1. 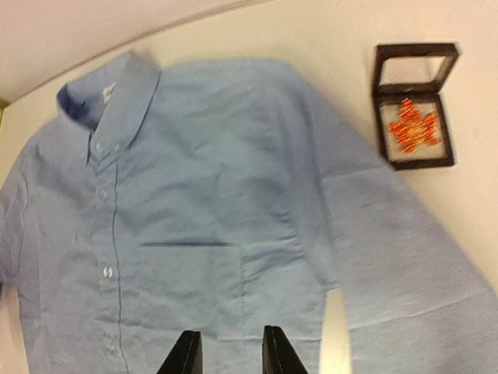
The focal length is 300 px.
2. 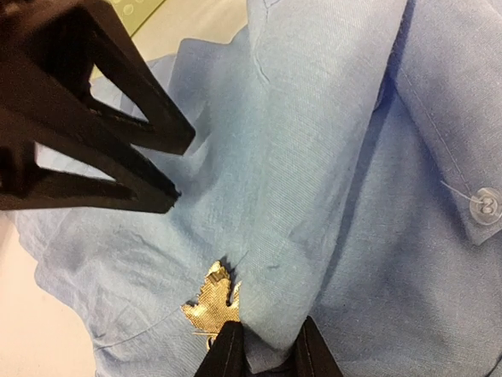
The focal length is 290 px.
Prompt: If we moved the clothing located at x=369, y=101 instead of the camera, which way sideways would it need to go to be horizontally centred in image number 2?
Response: Left

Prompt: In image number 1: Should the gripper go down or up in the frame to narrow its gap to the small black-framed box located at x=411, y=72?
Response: Up

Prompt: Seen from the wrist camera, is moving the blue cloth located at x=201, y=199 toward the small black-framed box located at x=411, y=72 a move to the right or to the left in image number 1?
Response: Right

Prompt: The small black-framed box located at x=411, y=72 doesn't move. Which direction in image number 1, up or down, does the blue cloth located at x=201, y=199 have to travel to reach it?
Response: Up

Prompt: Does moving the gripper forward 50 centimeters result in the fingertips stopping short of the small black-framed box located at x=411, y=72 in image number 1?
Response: No

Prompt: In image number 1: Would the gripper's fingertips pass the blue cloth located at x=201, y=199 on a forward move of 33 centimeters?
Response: Yes

